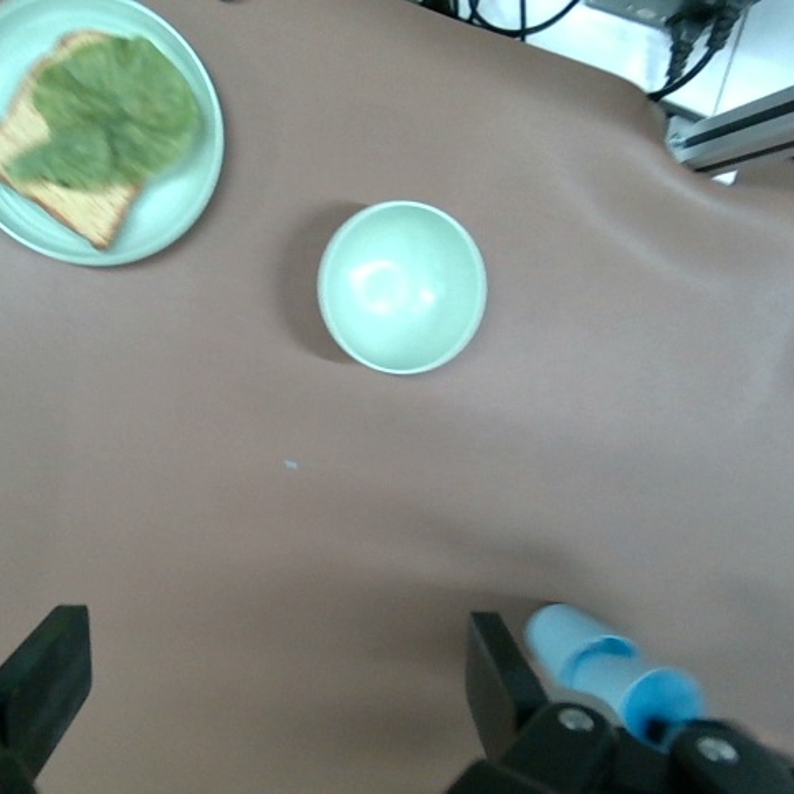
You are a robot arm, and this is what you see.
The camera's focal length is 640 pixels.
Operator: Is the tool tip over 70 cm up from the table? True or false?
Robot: False
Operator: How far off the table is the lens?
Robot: 54.9 cm
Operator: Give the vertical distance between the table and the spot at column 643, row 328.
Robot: 0.0 cm
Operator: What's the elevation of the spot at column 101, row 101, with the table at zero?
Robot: 3.6 cm
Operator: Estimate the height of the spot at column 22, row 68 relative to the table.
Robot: 1.8 cm
